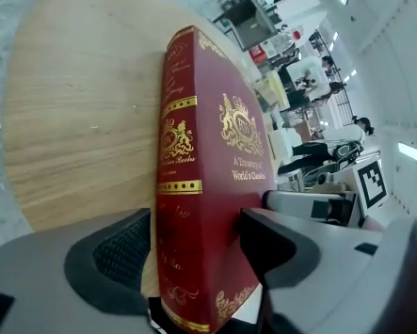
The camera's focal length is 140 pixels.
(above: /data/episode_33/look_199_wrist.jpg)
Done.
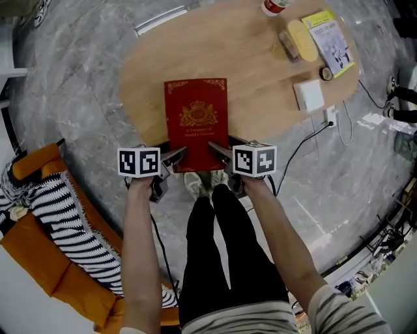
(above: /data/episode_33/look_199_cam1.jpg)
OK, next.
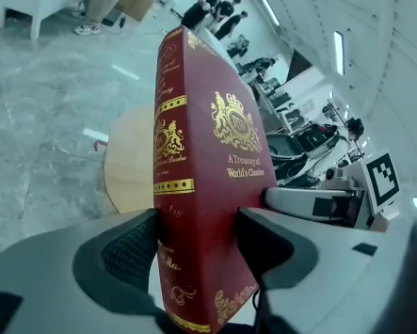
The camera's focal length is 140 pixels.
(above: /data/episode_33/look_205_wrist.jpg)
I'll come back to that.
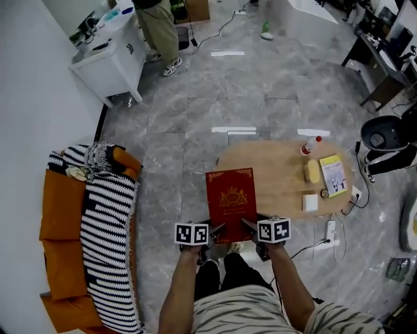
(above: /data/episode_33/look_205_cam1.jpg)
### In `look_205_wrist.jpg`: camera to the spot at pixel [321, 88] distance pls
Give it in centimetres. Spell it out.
three hundred fifty-eight centimetres

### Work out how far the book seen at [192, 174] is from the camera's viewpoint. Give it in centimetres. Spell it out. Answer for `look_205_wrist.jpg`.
eight centimetres

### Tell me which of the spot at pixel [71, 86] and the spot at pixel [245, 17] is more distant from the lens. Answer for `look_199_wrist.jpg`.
the spot at pixel [245, 17]

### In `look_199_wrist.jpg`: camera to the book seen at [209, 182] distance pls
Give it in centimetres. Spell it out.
ten centimetres

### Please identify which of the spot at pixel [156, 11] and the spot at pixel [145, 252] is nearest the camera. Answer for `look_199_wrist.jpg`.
the spot at pixel [145, 252]

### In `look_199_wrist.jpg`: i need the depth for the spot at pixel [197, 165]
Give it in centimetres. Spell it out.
nine centimetres

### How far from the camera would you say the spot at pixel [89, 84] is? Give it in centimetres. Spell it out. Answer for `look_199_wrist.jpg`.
seven centimetres

